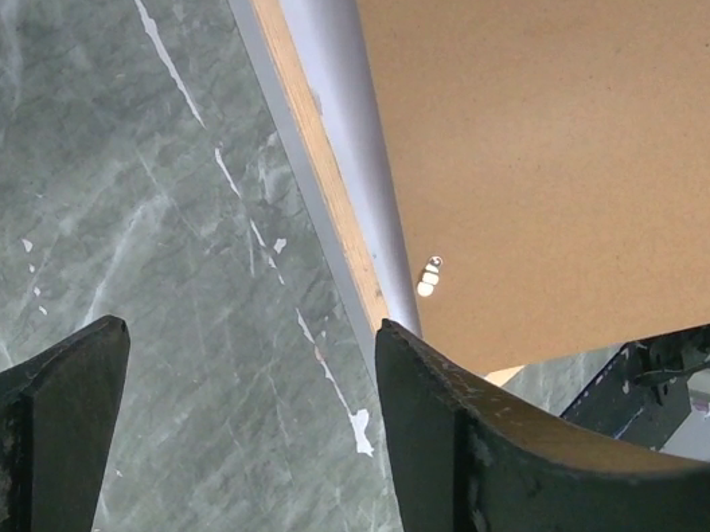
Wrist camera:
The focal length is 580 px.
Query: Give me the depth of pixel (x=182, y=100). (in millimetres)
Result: 273 mm, roughly.
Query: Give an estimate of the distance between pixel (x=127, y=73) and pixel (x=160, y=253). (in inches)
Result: That's roughly 3.4 in.
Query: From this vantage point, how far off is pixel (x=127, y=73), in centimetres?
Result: 25.6 cm.
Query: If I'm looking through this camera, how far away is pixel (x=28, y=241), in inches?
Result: Roughly 9.3 in from the viewpoint.
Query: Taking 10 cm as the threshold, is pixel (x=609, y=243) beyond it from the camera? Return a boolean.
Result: True
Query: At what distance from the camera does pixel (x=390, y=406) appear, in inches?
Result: Maybe 5.1 in.
